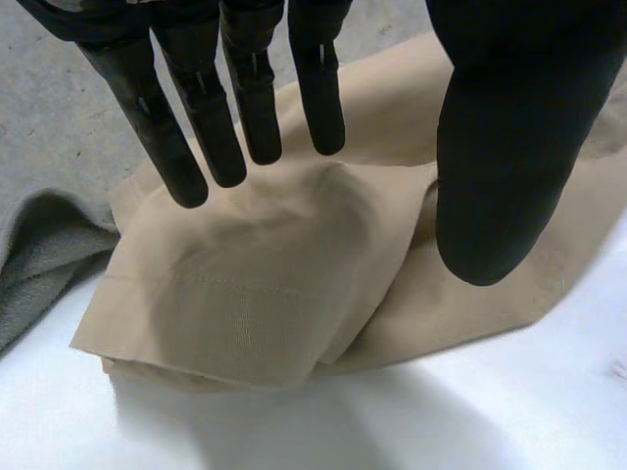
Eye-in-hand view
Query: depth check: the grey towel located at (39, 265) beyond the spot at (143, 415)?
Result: yes
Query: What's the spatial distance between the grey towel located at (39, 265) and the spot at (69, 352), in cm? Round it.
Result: 9
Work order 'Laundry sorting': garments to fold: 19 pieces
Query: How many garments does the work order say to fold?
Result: The work order says to fold 19 pieces.
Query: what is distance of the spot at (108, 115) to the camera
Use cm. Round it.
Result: 61
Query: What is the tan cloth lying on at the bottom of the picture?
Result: A white surface
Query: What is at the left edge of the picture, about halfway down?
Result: It is a piece of dark grey fabric, possibly a towel.
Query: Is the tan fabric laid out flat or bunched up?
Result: Loosely folded and bunched up
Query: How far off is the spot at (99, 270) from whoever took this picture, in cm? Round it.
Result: 37
